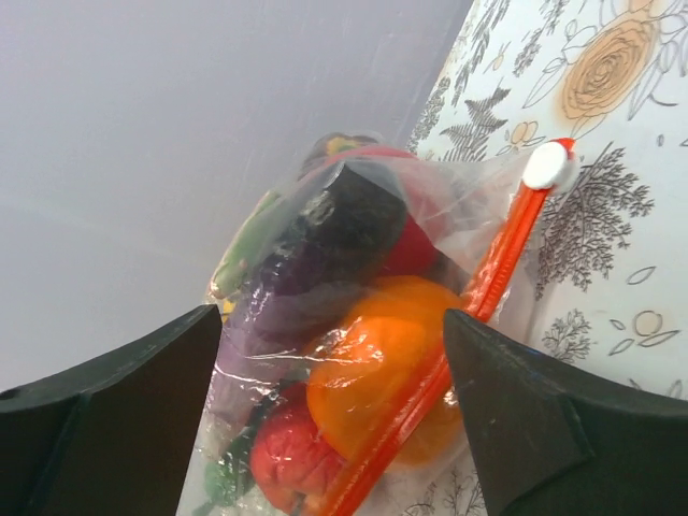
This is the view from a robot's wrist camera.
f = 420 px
Q1. Is the fingertip distance to the white slider shorter than 3 centimeters? True or false?
A1. False

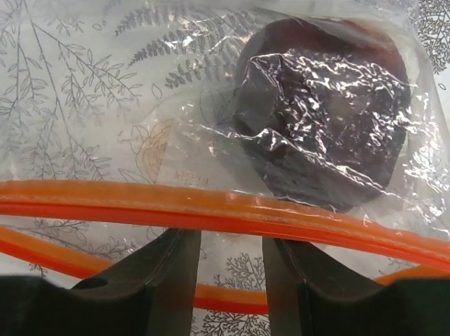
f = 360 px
Q2. Is the fingertip distance to the dark red fruit shorter than 13 centimeters? True or false?
A2. True

